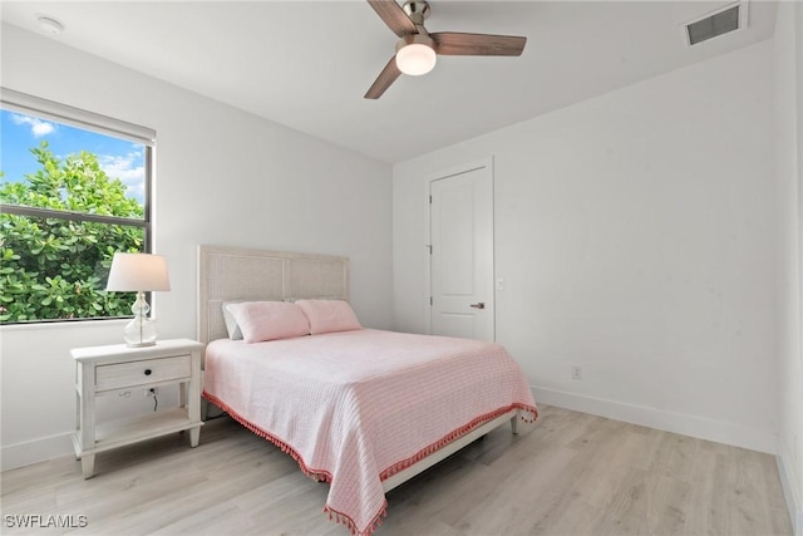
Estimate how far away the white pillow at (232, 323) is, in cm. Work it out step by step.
Edges: (229, 302), (234, 340)
Real span ≈ 31.0 cm
Apparent span = sqrt((234 - 229)^2 + (340 - 302)^2) = 38 px
Focal length ≈ 380 px
Depth = focal length * real span / apparent span = 380 * 31.0 / 38 = 310.0 cm
